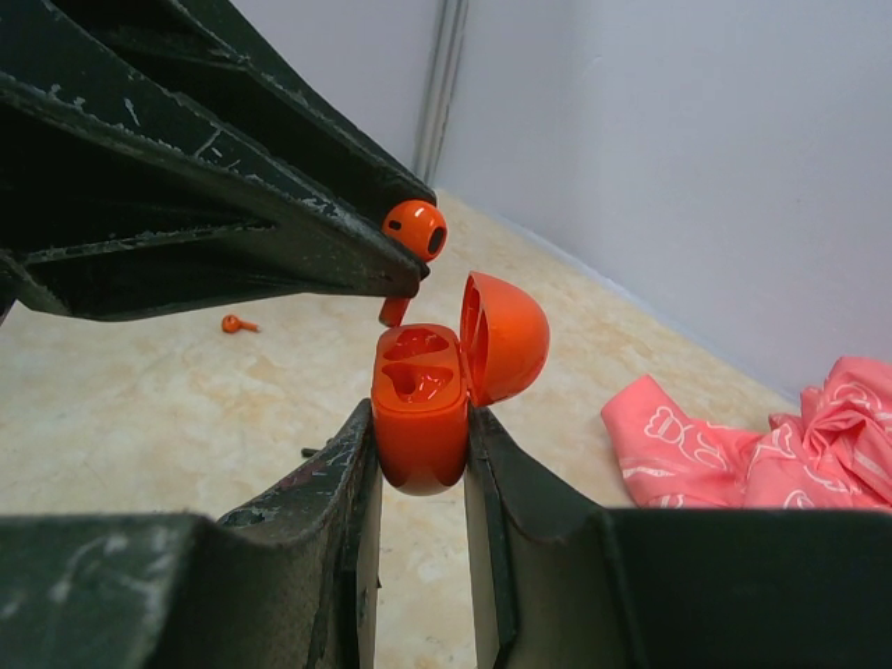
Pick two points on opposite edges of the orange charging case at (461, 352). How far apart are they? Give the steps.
True size: about 4.9 cm
Edges: (379, 461), (512, 286)
Size in the image = sqrt((512 - 379)^2 + (461 - 286)^2) = 220 px
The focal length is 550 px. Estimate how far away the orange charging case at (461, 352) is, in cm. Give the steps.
Distance from the camera = focal length * true size / size in the image = 550 * 4.9 / 220 = 12.2 cm
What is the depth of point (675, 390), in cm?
54.9
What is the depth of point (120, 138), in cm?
8.2
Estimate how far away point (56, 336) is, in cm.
43.1
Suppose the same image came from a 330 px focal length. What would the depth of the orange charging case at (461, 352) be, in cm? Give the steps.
Distance from the camera = focal length * true size / size in the image = 330 * 4.9 / 220 = 7.4 cm
